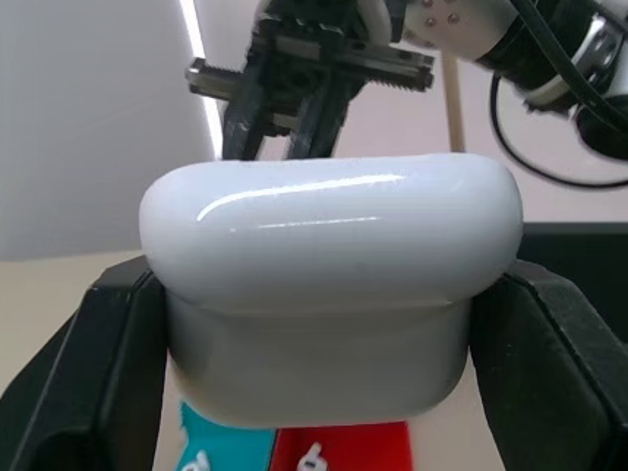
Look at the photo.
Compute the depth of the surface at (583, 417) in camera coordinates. 0.065 meters from the camera.
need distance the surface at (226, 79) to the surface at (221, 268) It comes to 0.196 meters.
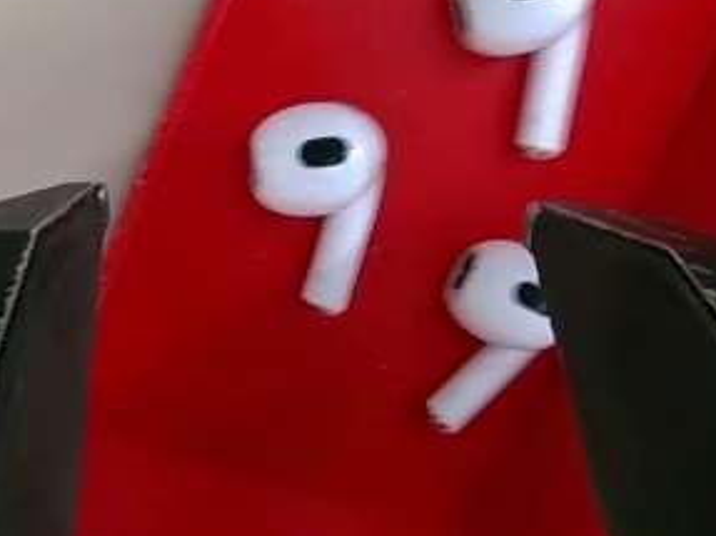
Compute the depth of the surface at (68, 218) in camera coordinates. 0.085 meters from the camera.
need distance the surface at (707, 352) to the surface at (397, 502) It comes to 0.091 meters.
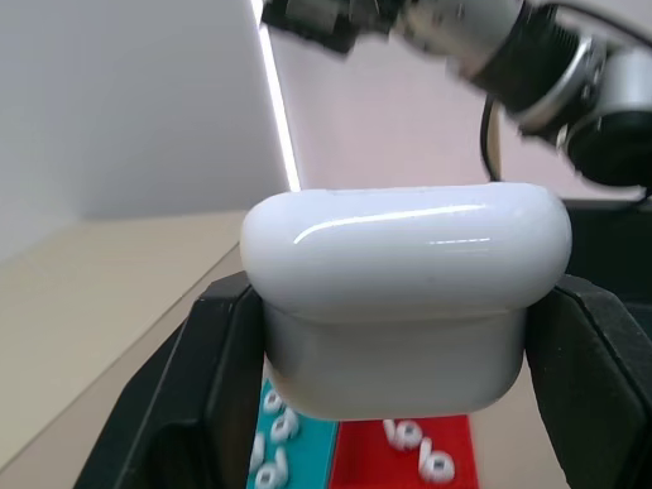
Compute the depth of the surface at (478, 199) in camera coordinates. 0.075 meters from the camera.
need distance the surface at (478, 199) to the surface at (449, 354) It comes to 0.029 meters.
